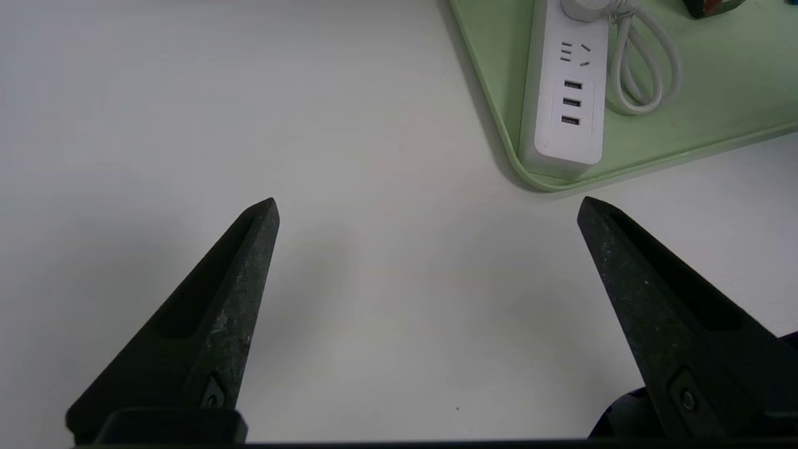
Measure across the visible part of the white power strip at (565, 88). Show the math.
Actual span: about 5.4 cm
Edge pixels: (526, 85), (605, 92)
Span in the image = sqrt((605 - 526)^2 + (92 - 85)^2) = 79 px
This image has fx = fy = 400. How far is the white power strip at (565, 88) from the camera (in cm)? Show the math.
Distance = focal length * actual span / span in the image = 400 * 5.4 / 79 = 27.3 cm
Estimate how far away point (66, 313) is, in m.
0.258
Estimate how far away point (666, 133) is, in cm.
31.3
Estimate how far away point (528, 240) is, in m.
0.290
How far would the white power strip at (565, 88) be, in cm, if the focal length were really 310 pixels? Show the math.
Distance = focal length * actual span / span in the image = 310 * 5.4 / 79 = 21.2 cm
